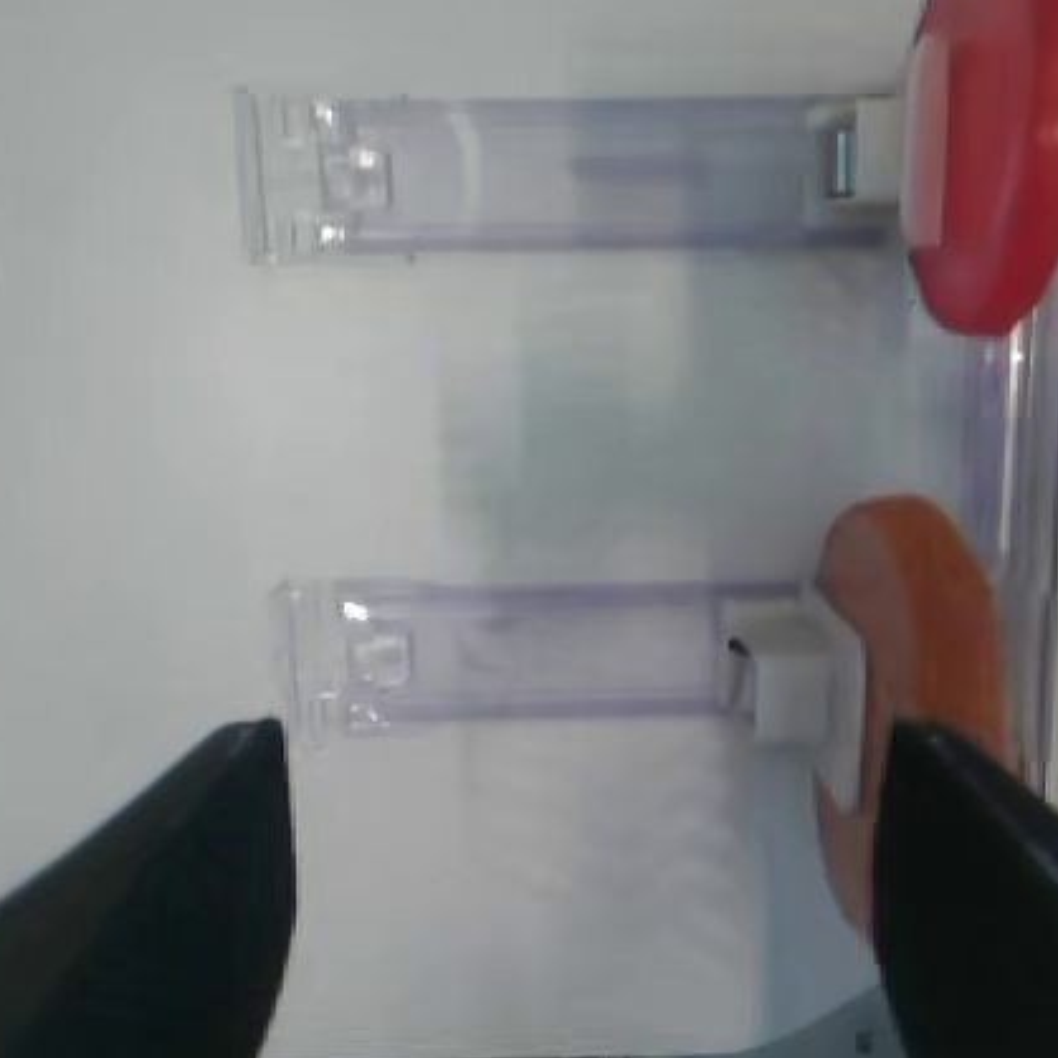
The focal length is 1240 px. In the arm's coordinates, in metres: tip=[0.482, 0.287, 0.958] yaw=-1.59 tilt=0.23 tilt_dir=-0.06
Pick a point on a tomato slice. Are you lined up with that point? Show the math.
Tomato slice: pixel (1003, 132)
Where the gripper would land: (566, 491)
Error right in the picture ~ 0.077 m
Error up in the picture ~ 0.074 m
Picture right, in the arm's axes = (cos(yaw), sin(yaw)) = (cos(-1.59), sin(-1.59)) = (-0.019, -1.000)
Picture up, in the arm's axes = (-sin(yaw), cos(yaw)) = (1.000, -0.019)
Move = error right * picture right + error up * picture up = 0.077 * (-0.019, -1.000) + 0.074 * (1.000, -0.019) = (0.073, -0.078) m
Target = tip + move = (0.482, 0.287) + (0.073, -0.078) = (0.555, 0.209) m
Distance to move = sqrt(0.073**2 + (-0.078)**2) = 0.107 m
Lined up (within 0.02 m)? 0.107 >= 0.02, so no
